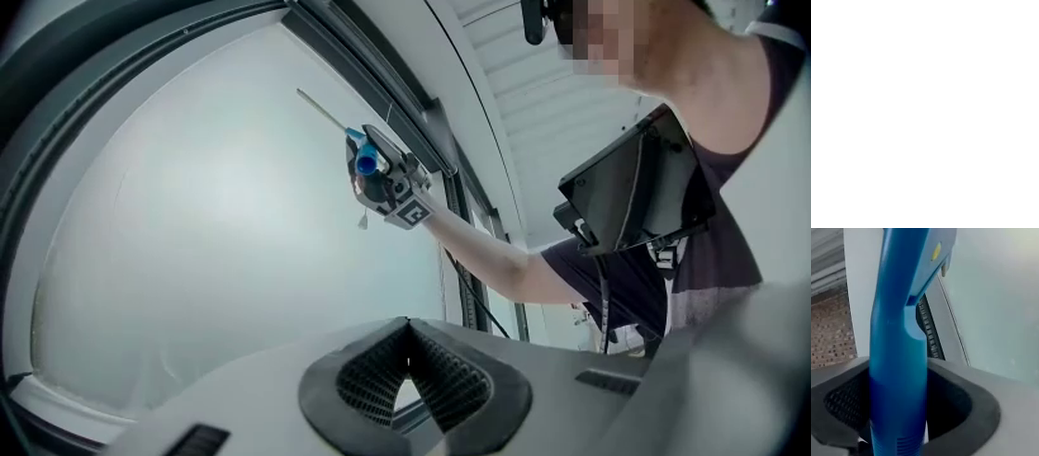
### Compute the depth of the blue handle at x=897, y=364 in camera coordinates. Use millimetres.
Its depth is about 78 millimetres.

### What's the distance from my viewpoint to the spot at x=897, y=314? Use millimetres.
I'd say 70 millimetres.

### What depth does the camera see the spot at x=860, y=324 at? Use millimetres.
About 496 millimetres from the camera.

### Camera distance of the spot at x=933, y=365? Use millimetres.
92 millimetres.

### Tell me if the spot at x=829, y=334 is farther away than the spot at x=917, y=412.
Yes.

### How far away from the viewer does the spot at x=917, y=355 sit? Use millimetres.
Estimated at 82 millimetres.

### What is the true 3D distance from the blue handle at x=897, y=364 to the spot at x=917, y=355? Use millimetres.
Just about 12 millimetres.

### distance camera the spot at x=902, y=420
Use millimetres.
It's roughly 85 millimetres from the lens.

